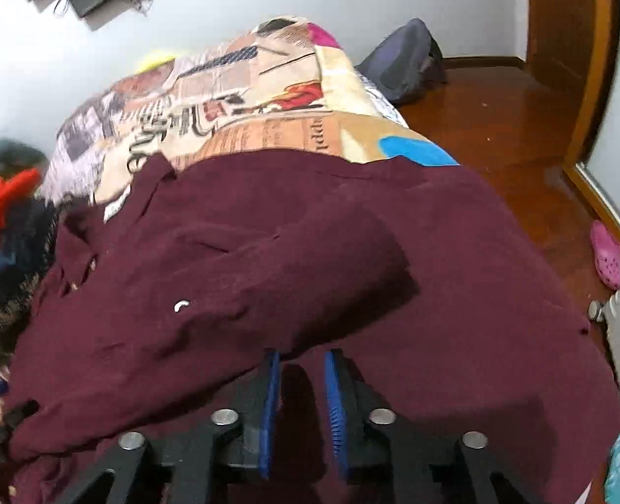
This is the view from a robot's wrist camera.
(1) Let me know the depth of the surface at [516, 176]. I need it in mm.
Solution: about 882 mm
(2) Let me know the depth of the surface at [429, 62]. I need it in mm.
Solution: about 1127 mm
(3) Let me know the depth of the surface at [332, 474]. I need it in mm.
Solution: about 97 mm
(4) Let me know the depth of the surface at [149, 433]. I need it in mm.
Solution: about 115 mm
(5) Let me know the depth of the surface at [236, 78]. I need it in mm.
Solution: about 575 mm
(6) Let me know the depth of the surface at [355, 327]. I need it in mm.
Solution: about 143 mm
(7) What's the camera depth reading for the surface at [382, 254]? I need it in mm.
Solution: about 130 mm
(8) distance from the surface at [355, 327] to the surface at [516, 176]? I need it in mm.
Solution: about 1079 mm
